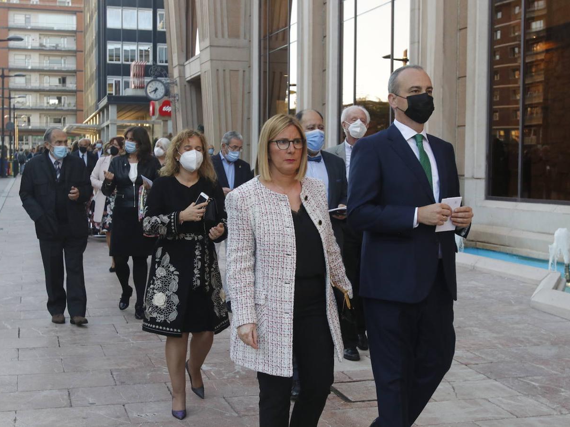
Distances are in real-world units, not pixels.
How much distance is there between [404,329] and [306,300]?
55 cm

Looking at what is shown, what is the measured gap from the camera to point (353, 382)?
5.78 m

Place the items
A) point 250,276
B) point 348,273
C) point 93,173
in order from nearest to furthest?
point 250,276
point 348,273
point 93,173

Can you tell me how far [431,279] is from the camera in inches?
148

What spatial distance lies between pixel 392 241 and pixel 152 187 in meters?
2.21

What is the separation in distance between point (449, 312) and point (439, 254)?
330mm

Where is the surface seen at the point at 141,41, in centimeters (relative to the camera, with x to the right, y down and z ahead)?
(-1287, -1538, 6895)

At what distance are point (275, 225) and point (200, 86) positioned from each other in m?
29.4

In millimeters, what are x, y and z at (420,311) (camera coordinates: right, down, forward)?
(675, 492, 3843)

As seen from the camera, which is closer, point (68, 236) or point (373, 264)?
point (373, 264)

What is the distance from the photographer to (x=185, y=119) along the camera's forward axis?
3241 centimetres

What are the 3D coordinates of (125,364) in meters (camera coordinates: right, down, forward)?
(-1.31, 1.24, 6.33)

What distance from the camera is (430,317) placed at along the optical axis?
386 cm

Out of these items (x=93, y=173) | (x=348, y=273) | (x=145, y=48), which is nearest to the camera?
(x=348, y=273)

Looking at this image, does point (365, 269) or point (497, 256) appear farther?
point (497, 256)

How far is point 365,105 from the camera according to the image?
57.2 ft

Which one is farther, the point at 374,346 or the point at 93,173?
the point at 93,173

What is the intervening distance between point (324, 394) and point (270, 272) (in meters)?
0.65

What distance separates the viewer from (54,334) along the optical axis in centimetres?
749

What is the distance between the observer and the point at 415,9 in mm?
14678

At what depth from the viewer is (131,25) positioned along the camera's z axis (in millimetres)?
68821

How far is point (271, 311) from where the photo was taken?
3596 mm

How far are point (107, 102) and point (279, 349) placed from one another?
66.7m
